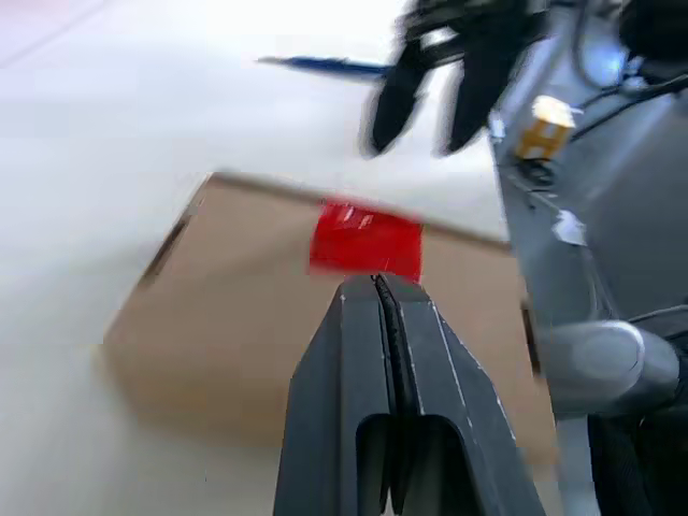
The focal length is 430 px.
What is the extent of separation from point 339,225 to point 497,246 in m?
0.078

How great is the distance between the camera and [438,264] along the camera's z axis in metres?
0.186

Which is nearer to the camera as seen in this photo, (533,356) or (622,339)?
(533,356)

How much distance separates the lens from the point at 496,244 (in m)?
0.203

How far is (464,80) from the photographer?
0.668 ft

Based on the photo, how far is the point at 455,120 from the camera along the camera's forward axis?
20.6 cm

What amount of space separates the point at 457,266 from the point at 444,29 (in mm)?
131

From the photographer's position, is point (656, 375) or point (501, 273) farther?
point (656, 375)

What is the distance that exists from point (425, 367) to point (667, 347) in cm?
44.3

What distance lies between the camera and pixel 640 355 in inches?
14.36

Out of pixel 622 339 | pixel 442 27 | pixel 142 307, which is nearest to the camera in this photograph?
pixel 142 307

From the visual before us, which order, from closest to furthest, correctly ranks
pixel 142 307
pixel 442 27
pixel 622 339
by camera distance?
pixel 142 307
pixel 442 27
pixel 622 339

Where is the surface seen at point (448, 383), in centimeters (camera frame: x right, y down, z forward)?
(1.5, 1.8, 6.0)

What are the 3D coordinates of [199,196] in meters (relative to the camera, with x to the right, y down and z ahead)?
(-0.060, -0.027, 0.180)

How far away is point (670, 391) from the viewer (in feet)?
1.246

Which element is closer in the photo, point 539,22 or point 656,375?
point 539,22

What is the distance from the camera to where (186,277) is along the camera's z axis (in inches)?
6.13

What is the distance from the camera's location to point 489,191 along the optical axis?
1.128 feet

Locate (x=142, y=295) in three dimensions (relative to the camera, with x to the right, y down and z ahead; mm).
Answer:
(-70, 12, 149)

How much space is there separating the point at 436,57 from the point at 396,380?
22.3 cm

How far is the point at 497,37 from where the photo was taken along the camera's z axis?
7.83 inches

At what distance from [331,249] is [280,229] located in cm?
2.5

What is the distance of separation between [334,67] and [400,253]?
0.325 metres
